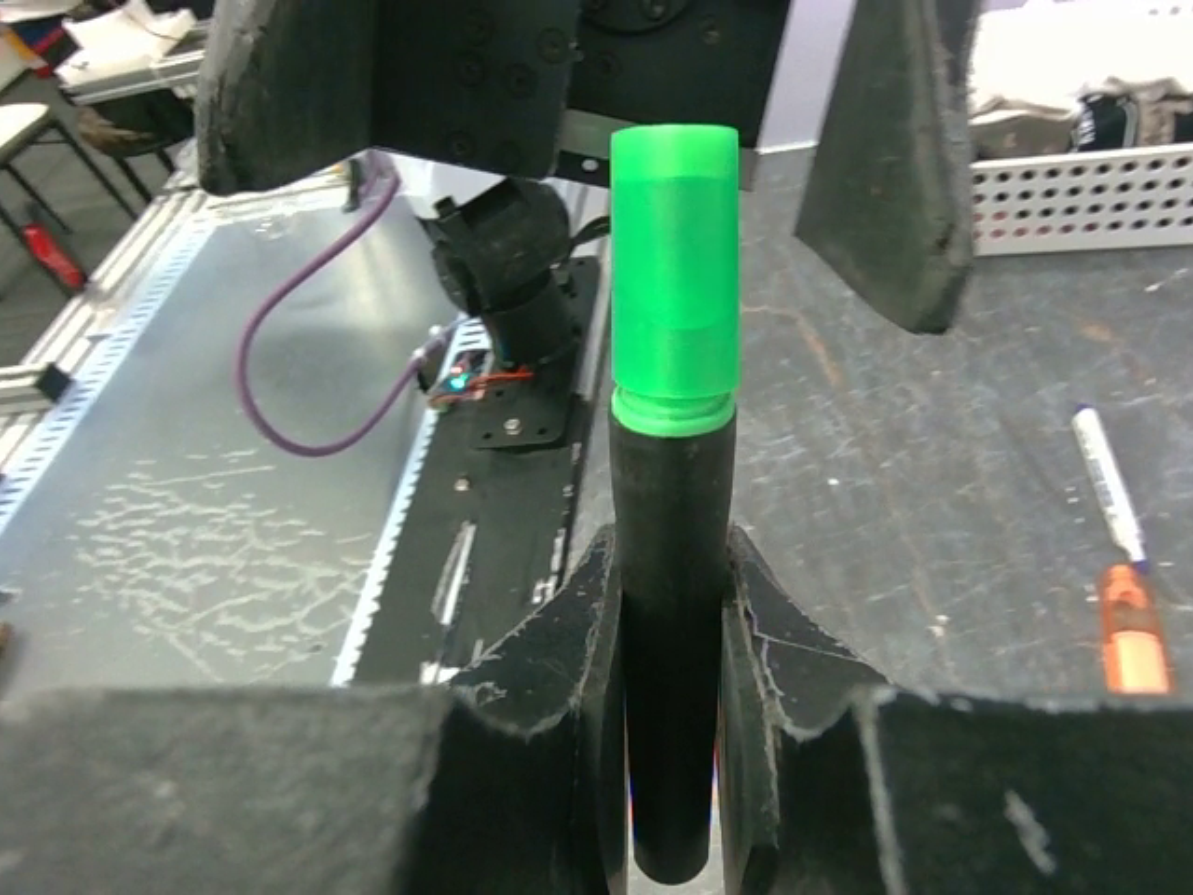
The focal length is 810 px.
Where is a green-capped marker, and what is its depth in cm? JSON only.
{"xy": [675, 163], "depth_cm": 8.7}
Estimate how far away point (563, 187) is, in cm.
74.9
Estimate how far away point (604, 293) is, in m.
0.65
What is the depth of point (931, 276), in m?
0.11
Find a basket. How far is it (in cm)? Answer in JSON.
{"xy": [1192, 194], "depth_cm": 50.8}
